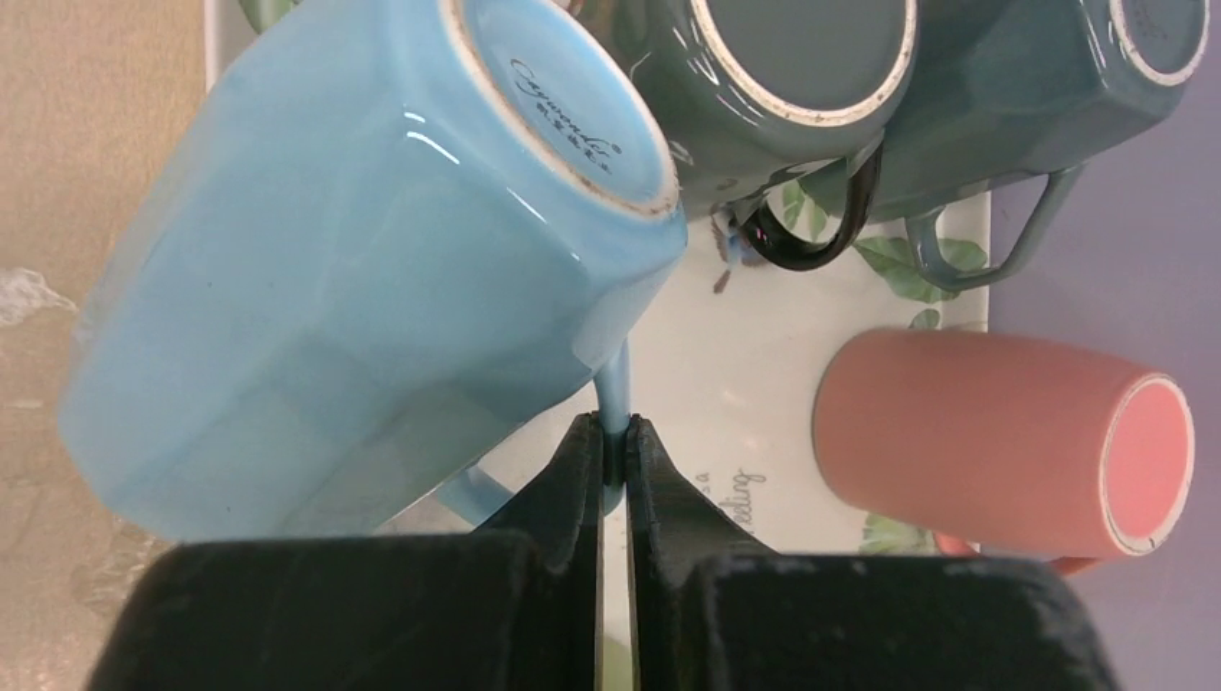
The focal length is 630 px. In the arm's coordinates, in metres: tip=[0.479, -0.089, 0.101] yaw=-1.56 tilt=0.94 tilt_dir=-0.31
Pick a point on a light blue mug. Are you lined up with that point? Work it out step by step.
Light blue mug: at (405, 241)
Going straight down, the gripper lands at: (530, 441)
Error right in the picture ≈ -0.051 m
Error up in the picture ≈ 0.038 m
Picture right, in the arm's axes = (cos(yaw), sin(yaw)) = (cos(-1.56), sin(-1.56)) = (0.011, -1.000)
Picture up, in the arm's axes = (-sin(yaw), cos(yaw)) = (1.000, 0.011)
Move = error right × picture right + error up × picture up = -0.051 × (0.011, -1.000) + 0.038 × (1.000, 0.011) = (0.037, 0.051) m
New position = tip + move = (0.479, -0.089) + (0.037, 0.051) = (0.516, -0.038) m
Distance to move = √(0.037² + 0.051²) = 0.063 m
Lined up (within 0.02 m)? 0.063 ≥ 0.02, so no
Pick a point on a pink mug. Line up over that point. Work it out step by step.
Pink mug: at (1007, 439)
Going straight down, the gripper lands at: (530, 441)
Error right in the picture ≈ 0.133 m
Error up in the picture ≈ 0.002 m
Picture right, in the arm's axes = (cos(yaw), sin(yaw)) = (cos(-1.56), sin(-1.56)) = (0.011, -1.000)
Picture up, in the arm's axes = (-sin(yaw), cos(yaw)) = (1.000, 0.011)
Move = error right × picture right + error up × picture up = 0.133 × (0.011, -1.000) + 0.002 × (1.000, 0.011) = (0.003, -0.133) m
New position = tip + move = (0.479, -0.089) + (0.003, -0.133) = (0.482, -0.222) m
Distance to move = √(0.003² + (-0.133)²) = 0.133 m
Lined up to begin with (within 0.02 m)? 0.133 ≥ 0.02, so no
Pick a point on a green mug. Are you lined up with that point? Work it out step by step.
Green mug: at (1048, 78)
Going straight down, the gripper lands at: (530, 441)
Error right in the picture ≈ 0.120 m
Error up in the picture ≈ 0.105 m
Picture right, in the arm's axes = (cos(yaw), sin(yaw)) = (cos(-1.56), sin(-1.56)) = (0.011, -1.000)
Picture up, in the arm's axes = (-sin(yaw), cos(yaw)) = (1.000, 0.011)
Move = error right × picture right + error up × picture up = 0.120 × (0.011, -1.000) + 0.105 × (1.000, 0.011) = (0.106, -0.119) m
New position = tip + move = (0.479, -0.089) + (0.106, -0.119) = (0.585, -0.208) m
Distance to move = √(0.106² + (-0.119)²) = 0.159 m
Lined up (within 0.02 m)? 0.159 ≥ 0.02, so no
